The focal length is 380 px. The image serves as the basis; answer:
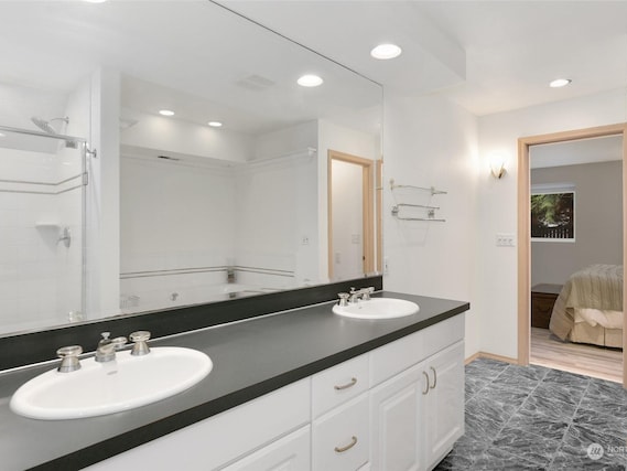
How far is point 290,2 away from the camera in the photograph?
1.63 meters

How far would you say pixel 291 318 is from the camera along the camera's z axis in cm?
182

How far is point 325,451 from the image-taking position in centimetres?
128

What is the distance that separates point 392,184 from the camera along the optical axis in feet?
8.92

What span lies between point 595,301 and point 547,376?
128 cm

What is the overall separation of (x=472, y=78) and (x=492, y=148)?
108 cm

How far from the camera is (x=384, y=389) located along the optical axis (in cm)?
157

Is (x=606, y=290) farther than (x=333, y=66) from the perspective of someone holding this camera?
Yes

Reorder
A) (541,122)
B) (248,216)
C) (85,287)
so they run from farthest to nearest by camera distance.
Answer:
1. (541,122)
2. (248,216)
3. (85,287)

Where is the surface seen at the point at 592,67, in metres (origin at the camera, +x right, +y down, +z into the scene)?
(1.96, -1.18, 2.69)

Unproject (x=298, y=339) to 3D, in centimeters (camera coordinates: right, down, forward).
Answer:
(-6, 39, 146)

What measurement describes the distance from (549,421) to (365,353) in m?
1.90

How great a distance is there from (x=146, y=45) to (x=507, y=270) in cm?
349

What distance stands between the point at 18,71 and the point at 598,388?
13.3 feet

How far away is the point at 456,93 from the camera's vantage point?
3.22 m

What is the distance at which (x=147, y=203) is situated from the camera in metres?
1.47

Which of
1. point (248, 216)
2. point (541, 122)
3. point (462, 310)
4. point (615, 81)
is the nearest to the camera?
point (248, 216)

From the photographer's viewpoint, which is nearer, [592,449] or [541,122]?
[592,449]

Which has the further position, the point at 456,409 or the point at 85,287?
the point at 456,409

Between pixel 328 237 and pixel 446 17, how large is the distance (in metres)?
1.34

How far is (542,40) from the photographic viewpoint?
2314mm

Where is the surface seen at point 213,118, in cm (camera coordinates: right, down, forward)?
(-44, -51, 169)

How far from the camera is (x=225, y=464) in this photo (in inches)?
38.7
